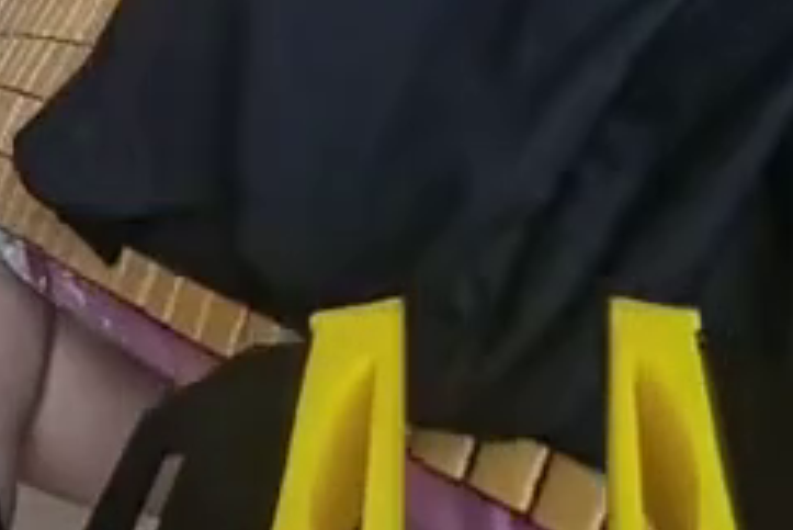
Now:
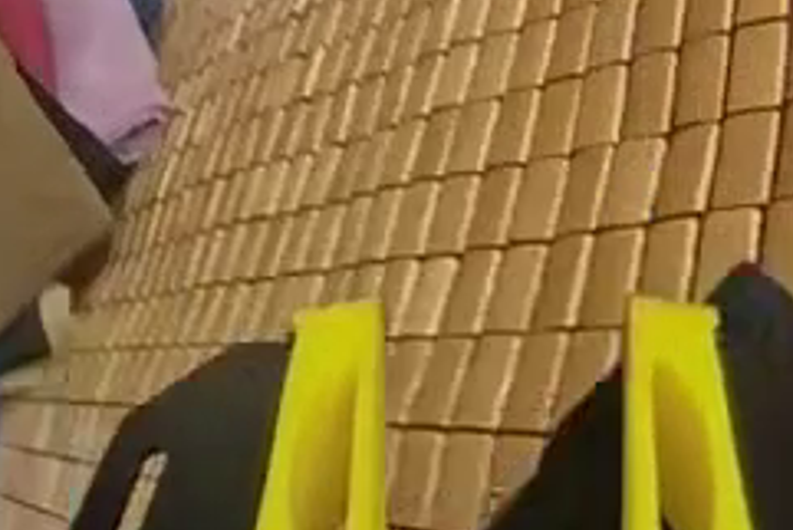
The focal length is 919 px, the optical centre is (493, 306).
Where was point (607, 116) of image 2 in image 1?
out of view
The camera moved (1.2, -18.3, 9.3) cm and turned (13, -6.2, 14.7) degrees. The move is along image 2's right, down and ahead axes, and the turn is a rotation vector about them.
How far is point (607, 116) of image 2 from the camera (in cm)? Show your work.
Same point in image 1: out of view, so can't triangulate
Depth ≈ 35.6 cm
